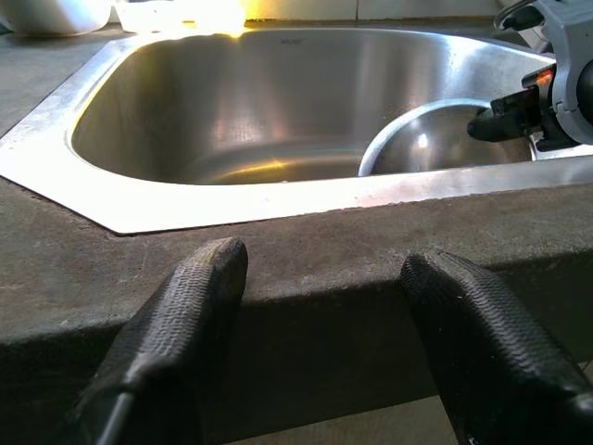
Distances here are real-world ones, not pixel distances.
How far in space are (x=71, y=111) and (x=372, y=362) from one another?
0.224m

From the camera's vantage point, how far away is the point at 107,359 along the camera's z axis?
62 mm

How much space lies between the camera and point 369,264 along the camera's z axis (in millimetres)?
112

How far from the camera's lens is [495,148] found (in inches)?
12.08

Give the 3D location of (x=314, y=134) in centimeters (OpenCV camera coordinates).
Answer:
(2.8, -14.5, 61.7)

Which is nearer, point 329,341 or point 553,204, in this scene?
point 329,341

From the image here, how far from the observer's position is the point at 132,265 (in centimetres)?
10.9

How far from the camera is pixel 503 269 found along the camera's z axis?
11.6 cm

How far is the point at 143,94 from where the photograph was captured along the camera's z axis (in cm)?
40.9

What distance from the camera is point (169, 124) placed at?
47.4cm

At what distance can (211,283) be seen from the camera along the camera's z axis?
7.6 cm

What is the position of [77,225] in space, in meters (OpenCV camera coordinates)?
(-0.074, 0.001, 0.126)

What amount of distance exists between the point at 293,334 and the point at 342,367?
26mm

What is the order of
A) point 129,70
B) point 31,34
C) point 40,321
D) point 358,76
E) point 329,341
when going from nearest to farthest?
point 40,321 < point 329,341 < point 129,70 < point 31,34 < point 358,76

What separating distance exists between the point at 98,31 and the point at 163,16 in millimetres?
83

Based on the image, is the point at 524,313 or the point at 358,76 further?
the point at 358,76

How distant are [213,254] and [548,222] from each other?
118mm

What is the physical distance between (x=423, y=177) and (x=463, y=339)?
0.325ft

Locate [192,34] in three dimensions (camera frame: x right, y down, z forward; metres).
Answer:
(-0.135, -0.244, 0.485)

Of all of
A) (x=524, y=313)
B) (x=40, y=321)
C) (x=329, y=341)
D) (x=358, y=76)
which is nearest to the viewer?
(x=524, y=313)

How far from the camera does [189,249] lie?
11.5 cm

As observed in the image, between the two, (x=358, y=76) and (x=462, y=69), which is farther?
(x=358, y=76)

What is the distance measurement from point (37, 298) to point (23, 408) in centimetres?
2.8
